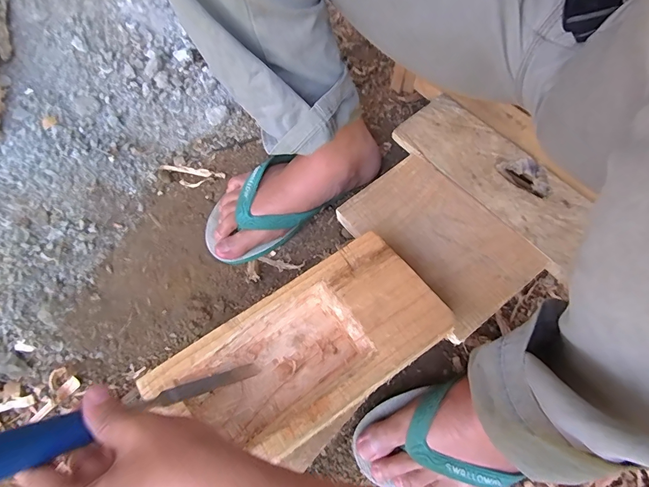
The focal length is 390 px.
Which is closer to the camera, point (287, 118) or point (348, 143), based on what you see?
point (287, 118)

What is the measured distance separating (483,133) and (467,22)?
0.172m

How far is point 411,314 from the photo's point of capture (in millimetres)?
351

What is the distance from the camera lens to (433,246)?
42.0 cm

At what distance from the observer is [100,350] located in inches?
17.03

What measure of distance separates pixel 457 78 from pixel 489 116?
0.137 metres

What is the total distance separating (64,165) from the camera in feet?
1.644

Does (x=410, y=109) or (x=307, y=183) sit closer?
(x=307, y=183)

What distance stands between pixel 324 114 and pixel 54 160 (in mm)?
365

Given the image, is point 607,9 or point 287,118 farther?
point 287,118

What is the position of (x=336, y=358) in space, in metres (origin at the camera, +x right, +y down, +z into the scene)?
(0.011, 0.108, 0.372)

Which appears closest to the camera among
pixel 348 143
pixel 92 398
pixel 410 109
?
pixel 92 398

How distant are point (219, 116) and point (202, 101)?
0.115 ft

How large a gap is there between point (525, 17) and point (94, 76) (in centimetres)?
54.5

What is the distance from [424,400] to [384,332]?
3.79 inches

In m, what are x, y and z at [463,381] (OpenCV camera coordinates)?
(0.135, 0.134, 0.382)

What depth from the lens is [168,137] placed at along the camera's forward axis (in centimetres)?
56.0

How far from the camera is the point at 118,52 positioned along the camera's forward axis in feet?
1.861

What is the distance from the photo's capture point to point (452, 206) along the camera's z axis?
43.9 cm

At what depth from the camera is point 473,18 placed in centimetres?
33.3

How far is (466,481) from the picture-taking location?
35.3cm

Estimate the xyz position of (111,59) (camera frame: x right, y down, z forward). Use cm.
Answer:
(-30.4, -26.2, 56.3)

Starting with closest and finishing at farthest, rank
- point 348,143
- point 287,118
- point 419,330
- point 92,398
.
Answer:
point 92,398 < point 419,330 < point 287,118 < point 348,143
